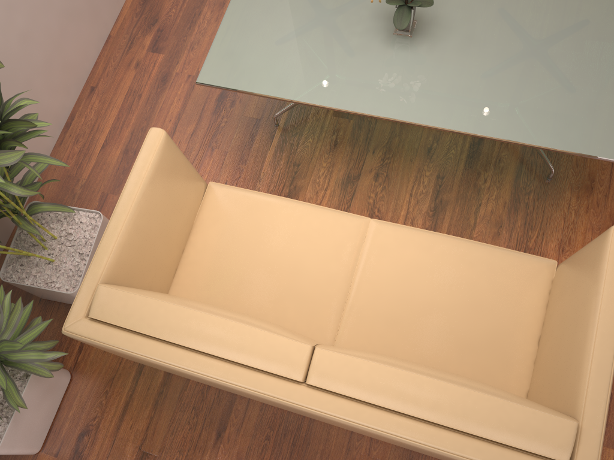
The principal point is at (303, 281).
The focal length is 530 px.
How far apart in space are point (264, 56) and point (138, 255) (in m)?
1.09

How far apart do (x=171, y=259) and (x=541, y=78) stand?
171 cm

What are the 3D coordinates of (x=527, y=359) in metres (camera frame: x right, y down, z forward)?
(0.85, 0.29, 2.00)

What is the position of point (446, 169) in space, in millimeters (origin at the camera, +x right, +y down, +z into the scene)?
(736, -573, 2717)

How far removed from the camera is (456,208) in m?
2.65

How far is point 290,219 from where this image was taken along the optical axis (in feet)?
7.47

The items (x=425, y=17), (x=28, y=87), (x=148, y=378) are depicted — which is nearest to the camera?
(x=425, y=17)

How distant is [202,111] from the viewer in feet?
9.95

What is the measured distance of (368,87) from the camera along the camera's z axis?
2.27 m

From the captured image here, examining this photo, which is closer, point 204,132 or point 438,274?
point 438,274

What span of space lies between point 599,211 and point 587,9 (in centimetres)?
89

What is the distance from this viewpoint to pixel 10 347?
2.02 meters

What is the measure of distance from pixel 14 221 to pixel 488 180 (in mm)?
2272

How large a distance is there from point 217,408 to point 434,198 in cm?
149

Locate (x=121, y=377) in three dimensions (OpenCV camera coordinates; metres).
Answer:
(-0.90, 0.48, 2.61)

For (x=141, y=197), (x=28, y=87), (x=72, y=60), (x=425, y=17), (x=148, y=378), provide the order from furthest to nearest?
1. (x=72, y=60)
2. (x=28, y=87)
3. (x=148, y=378)
4. (x=425, y=17)
5. (x=141, y=197)

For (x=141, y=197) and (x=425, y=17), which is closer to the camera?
(x=141, y=197)

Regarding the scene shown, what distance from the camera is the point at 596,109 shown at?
6.88 ft

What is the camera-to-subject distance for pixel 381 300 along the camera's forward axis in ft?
6.98

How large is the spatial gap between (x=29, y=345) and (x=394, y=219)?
1.79 metres

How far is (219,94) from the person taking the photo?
120 inches

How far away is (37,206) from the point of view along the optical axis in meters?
2.47

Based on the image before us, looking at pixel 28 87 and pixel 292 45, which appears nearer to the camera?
pixel 292 45
